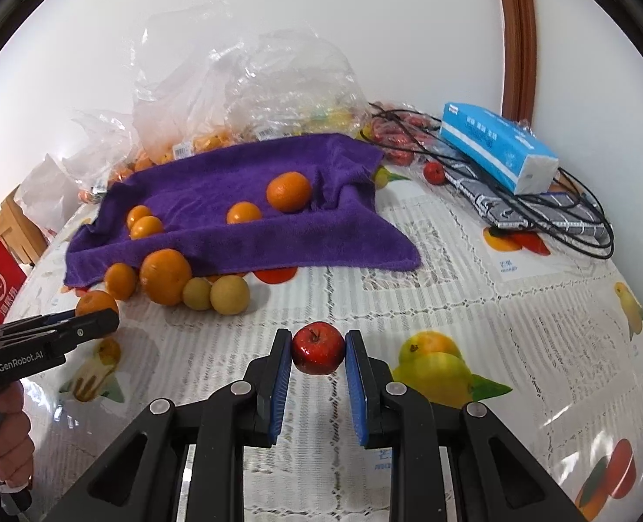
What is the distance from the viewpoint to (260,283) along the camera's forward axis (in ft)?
0.655

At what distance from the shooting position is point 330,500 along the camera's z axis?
0.088m

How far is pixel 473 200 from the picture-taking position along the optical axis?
0.236 metres

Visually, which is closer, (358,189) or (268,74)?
(358,189)

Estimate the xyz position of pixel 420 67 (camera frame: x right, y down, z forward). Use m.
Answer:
(0.194, -0.380, 0.397)

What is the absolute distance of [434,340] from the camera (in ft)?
0.495

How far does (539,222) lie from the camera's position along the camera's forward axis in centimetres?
19.7

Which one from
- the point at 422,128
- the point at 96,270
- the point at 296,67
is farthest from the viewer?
the point at 422,128

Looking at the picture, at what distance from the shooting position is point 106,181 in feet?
1.179

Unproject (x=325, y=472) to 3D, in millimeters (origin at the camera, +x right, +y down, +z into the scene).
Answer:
(2, 101, 99)

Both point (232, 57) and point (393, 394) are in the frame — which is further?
point (232, 57)

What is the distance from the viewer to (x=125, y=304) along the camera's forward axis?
7.69 inches

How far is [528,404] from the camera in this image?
0.342 feet

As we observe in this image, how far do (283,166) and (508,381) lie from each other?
33.8cm

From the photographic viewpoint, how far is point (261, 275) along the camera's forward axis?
0.205 m

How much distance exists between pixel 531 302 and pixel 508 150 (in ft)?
0.568

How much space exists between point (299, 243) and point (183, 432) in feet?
0.500

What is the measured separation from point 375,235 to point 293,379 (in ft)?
0.375

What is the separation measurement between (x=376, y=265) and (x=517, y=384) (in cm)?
13.2

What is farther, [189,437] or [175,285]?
[175,285]

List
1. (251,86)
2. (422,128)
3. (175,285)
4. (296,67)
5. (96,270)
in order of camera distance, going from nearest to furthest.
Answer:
1. (175,285)
2. (96,270)
3. (296,67)
4. (251,86)
5. (422,128)

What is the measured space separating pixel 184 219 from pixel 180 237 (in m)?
0.093

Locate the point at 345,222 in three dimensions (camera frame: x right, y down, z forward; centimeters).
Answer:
(1.7, -2.7, 18.6)
